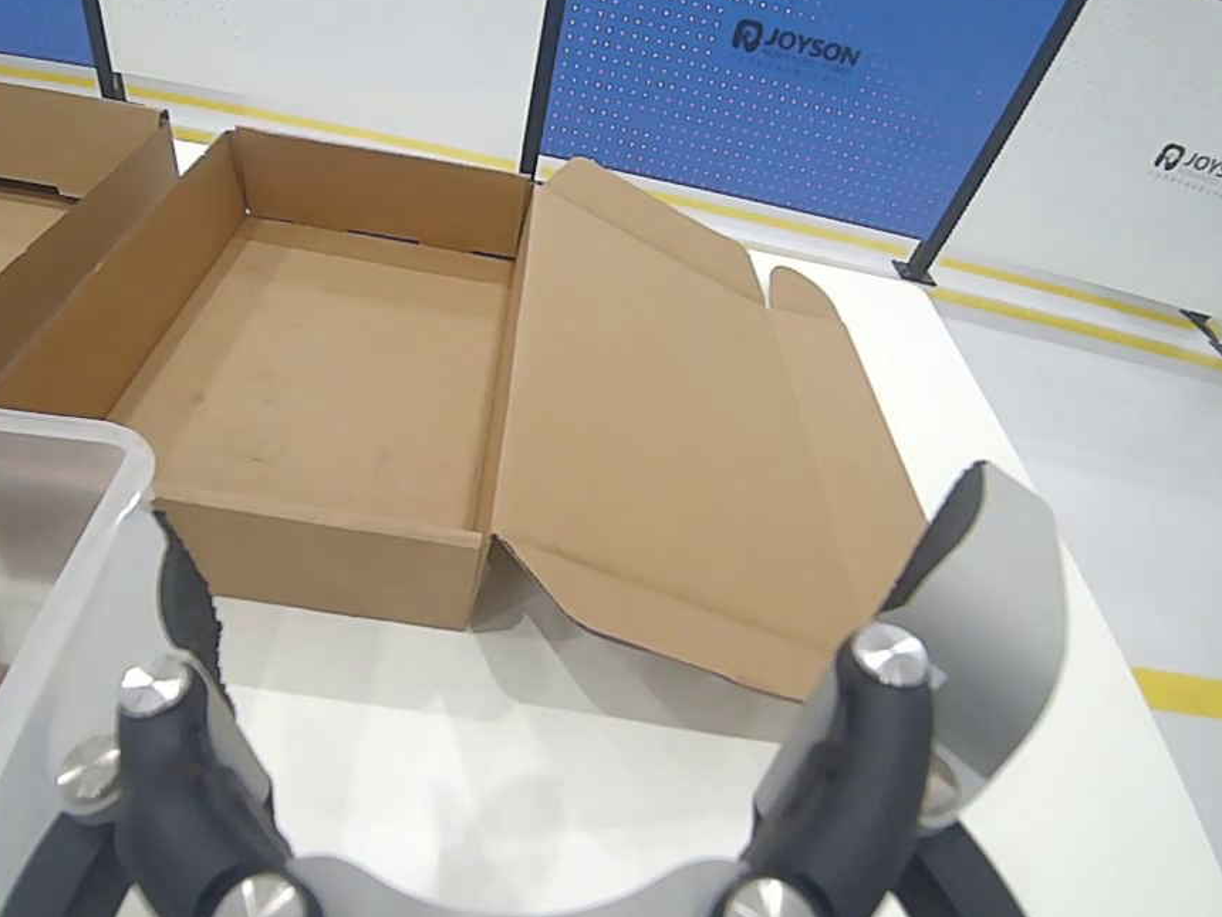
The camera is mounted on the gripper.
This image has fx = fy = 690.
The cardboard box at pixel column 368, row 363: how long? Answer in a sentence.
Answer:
My estimate is 48.5cm.
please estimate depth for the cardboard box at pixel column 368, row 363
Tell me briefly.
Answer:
Around 41.6cm.
